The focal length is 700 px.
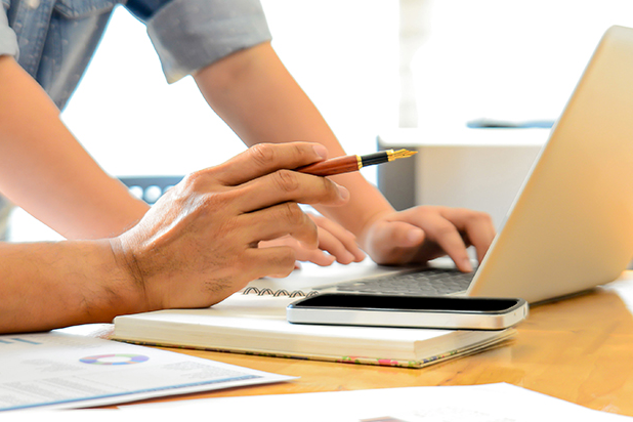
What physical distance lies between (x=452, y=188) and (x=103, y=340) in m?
1.44

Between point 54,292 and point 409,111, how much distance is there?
5.76 ft

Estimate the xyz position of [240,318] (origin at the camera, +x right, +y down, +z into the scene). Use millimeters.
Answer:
(-59, 82, 540)

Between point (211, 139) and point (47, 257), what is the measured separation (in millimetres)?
1771

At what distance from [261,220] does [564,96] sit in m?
1.64

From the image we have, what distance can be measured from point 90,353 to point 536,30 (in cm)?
189

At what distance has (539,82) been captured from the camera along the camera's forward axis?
204cm

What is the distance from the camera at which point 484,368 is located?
0.44 m

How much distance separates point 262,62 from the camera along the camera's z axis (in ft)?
3.39

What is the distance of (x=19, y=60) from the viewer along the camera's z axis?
36.4 inches

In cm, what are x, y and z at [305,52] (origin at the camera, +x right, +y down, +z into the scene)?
(-3, -51, 227)

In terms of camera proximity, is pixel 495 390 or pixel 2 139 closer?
pixel 495 390

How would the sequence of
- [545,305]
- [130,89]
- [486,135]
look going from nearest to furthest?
[545,305] → [486,135] → [130,89]

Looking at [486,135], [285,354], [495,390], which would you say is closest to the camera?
[495,390]

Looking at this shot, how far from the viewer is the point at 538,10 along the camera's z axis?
2.06 meters

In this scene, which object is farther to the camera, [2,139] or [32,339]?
[2,139]

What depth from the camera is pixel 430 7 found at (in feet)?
7.10

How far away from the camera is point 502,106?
2.06 m

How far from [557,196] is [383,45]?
1731 millimetres

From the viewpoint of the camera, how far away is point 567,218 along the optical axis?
61 centimetres

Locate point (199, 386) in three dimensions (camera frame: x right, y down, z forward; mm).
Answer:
(-61, 91, 367)

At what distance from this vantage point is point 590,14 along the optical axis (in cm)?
200

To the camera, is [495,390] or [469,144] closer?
[495,390]
